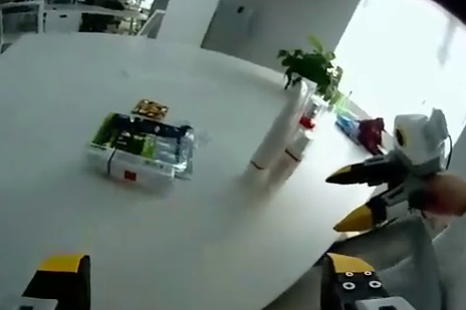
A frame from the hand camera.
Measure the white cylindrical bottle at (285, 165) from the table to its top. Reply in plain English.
It stands 11.9 cm high.
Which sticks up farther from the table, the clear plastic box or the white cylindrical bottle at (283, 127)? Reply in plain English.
The white cylindrical bottle is taller.
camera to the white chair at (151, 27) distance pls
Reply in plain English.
It's 166.9 cm away.
